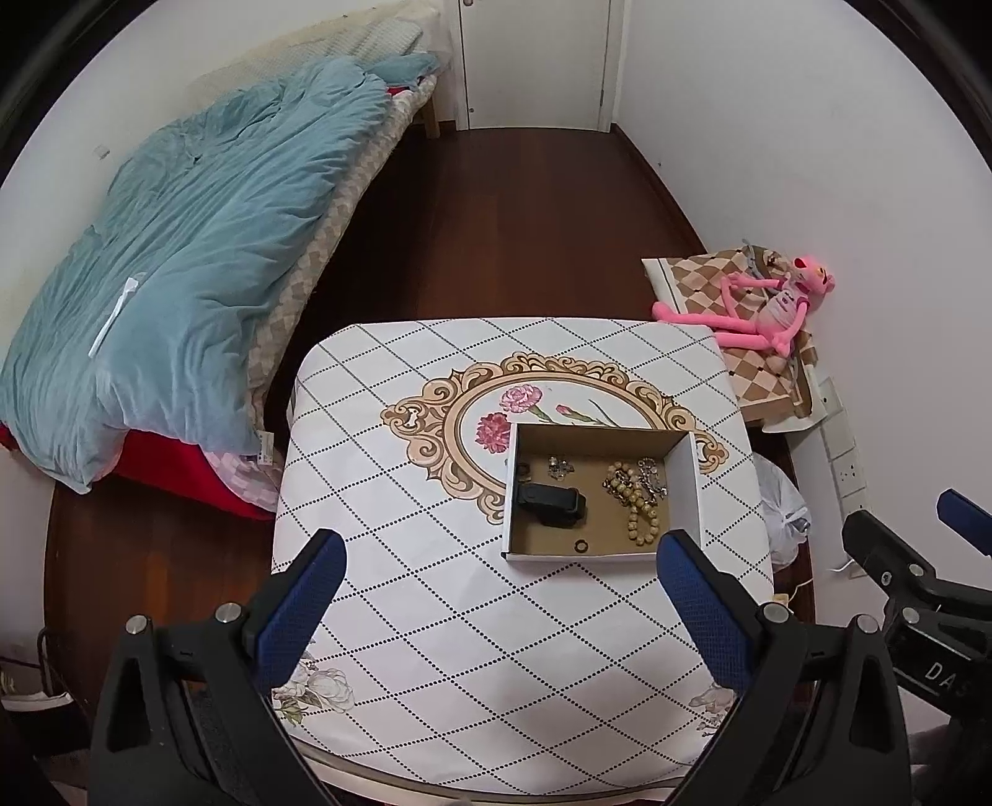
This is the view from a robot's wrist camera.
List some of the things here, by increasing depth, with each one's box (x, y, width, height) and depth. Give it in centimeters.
white cardboard box: [502, 423, 200, 139], 36.7 cm
white plastic bag: [752, 454, 58, 116], 60.9 cm
pink panther plush toy: [652, 257, 183, 101], 66.8 cm
brown checkered cushion: [668, 248, 148, 172], 68.4 cm

